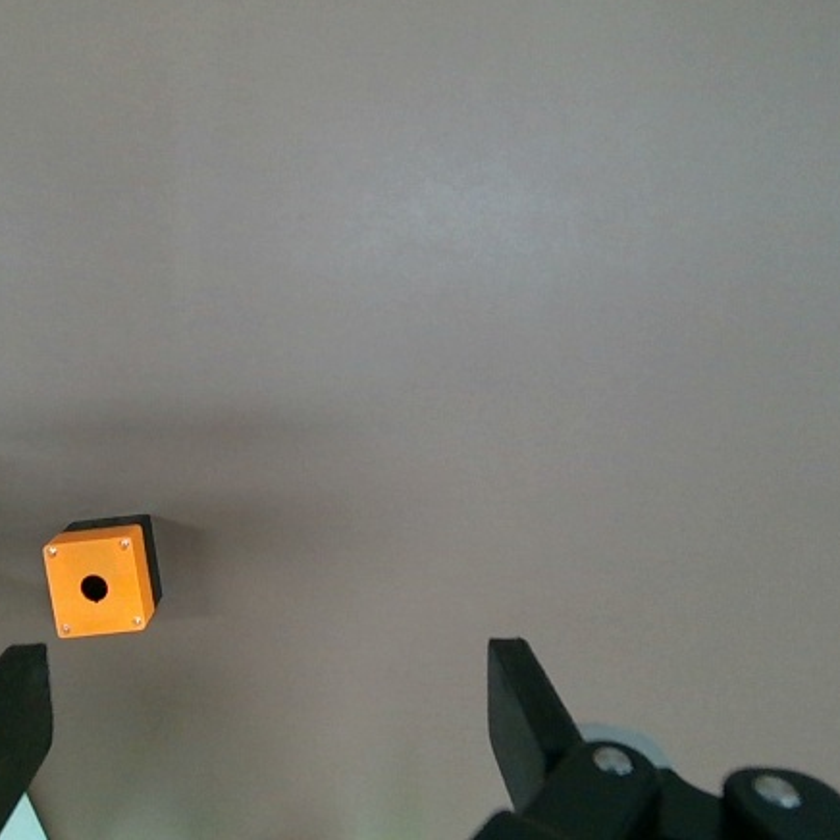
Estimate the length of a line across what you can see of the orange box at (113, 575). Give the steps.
True span ≈ 8.4 cm
Opposite edges: (49, 585), (156, 569)
Apparent span = √((156 - 49)² + (585 - 569)²) = 108 px
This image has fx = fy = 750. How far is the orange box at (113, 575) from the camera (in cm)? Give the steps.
Distance = focal length · true span / apparent span = 750 · 8.4 / 108 = 58.3 cm
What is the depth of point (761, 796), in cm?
9.4
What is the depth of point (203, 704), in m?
0.671
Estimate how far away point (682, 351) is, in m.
0.621
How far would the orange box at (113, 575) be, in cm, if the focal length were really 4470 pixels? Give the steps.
Distance = focal length · true span / apparent span = 4470 · 8.4 / 108 = 347.7 cm
